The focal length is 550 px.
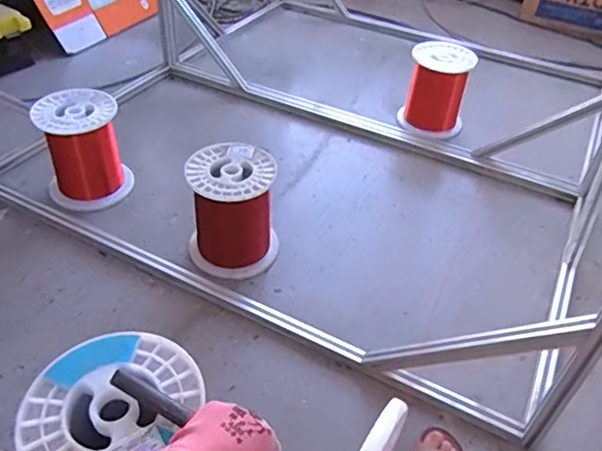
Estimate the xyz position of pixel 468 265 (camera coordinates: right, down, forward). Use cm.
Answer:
(40.2, 9.6, 130.9)

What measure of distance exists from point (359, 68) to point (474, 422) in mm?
1400

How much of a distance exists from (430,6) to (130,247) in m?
1.886

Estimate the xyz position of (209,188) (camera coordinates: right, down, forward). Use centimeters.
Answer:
(-19.1, -7.6, 113.5)

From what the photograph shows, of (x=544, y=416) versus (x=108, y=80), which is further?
(x=108, y=80)

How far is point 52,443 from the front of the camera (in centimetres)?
50.1

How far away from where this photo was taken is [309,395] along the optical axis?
3.360ft

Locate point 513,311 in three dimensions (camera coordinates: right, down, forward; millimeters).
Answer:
(462, 187, 1188)

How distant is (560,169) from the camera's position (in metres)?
1.593

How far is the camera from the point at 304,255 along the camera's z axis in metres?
1.306

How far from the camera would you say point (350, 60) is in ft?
6.770

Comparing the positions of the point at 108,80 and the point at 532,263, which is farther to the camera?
the point at 108,80

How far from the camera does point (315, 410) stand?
1.002m

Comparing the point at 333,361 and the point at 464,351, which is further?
the point at 333,361

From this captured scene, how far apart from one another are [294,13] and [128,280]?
1534 millimetres

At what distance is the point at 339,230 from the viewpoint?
138.4cm

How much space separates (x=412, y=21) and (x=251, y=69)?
0.838 m

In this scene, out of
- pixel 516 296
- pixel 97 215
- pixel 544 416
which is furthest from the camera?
pixel 97 215

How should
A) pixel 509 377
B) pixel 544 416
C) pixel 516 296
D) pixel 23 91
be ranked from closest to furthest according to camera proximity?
pixel 544 416 → pixel 509 377 → pixel 516 296 → pixel 23 91

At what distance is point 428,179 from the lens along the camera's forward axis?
1579 mm

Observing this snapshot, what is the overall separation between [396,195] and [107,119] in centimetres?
77.4

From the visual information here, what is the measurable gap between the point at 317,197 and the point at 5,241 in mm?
773

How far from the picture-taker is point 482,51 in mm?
1979
